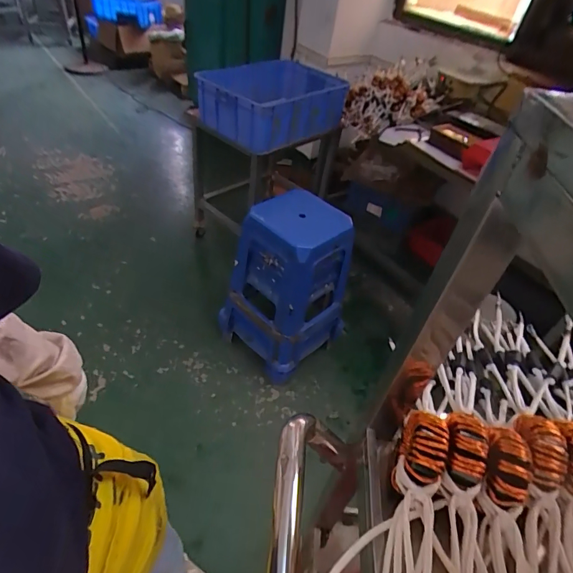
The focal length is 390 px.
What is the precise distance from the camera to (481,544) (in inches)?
16.22

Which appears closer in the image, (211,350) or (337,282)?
(337,282)

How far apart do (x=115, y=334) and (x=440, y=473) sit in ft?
5.445

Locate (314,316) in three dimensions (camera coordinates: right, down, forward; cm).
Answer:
(10.9, 11.6, 153.5)

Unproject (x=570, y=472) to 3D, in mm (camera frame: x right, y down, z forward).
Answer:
(312, 204, 430)

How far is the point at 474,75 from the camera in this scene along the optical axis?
1.843 metres

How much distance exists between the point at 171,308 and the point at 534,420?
1.710 meters

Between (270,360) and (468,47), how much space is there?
171.0 cm

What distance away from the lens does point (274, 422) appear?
1.527 meters

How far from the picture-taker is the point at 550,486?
42.3 cm

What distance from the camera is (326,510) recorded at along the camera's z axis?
2.396 ft

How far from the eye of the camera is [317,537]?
0.755m

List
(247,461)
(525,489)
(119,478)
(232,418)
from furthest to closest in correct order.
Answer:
(232,418) > (247,461) > (119,478) > (525,489)

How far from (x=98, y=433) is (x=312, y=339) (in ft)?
3.865

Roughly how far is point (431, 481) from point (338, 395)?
47.03 inches

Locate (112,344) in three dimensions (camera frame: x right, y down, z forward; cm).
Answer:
(-76.4, 25.6, 171.7)

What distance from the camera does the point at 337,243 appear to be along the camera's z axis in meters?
1.368

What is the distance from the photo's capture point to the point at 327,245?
133.6 cm

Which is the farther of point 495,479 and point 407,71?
point 407,71

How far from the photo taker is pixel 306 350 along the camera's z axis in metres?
1.659

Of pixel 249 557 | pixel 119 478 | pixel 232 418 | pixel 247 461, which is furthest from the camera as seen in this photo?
pixel 232 418

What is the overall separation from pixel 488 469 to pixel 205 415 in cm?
126.1

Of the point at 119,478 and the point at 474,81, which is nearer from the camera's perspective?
the point at 119,478
